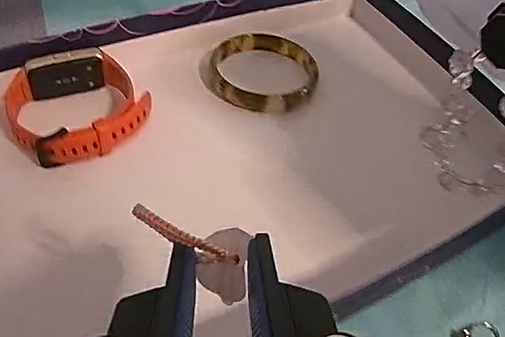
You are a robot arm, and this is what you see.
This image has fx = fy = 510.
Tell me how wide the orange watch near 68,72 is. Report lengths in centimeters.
6.8 cm
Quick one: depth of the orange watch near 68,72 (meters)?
0.258 m
